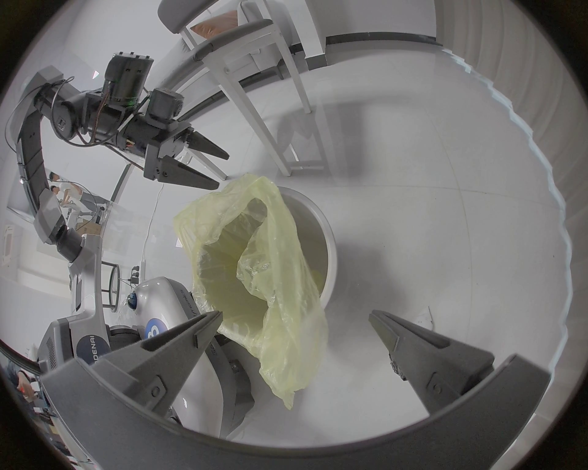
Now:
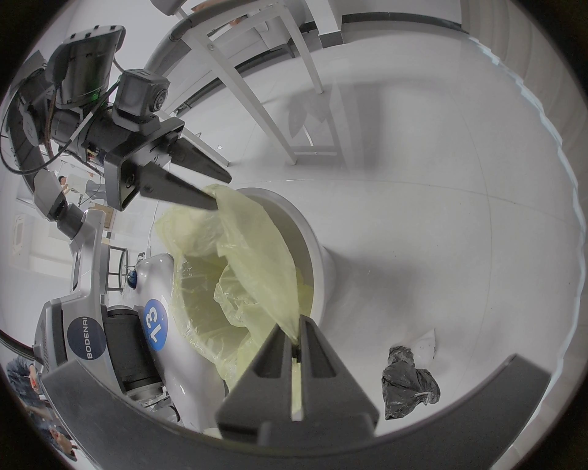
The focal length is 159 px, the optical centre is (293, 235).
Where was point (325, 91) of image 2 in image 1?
[312, 111]
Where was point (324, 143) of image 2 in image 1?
[312, 158]
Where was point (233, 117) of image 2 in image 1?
[226, 135]
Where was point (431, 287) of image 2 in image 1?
[419, 270]
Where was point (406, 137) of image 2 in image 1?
[384, 148]
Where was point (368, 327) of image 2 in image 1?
[369, 313]
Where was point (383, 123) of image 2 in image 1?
[364, 137]
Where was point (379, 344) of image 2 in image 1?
hidden
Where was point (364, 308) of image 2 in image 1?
[363, 296]
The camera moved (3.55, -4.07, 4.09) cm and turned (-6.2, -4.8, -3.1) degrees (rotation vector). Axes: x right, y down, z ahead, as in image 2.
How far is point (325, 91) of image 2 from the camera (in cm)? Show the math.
In image 1: (312, 111)
Lens distortion: too large to triangulate
Estimated depth ≈ 49.8 cm
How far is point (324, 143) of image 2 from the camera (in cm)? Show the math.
In image 1: (312, 158)
Lens distortion: too large to triangulate
Estimated depth ≈ 44.1 cm
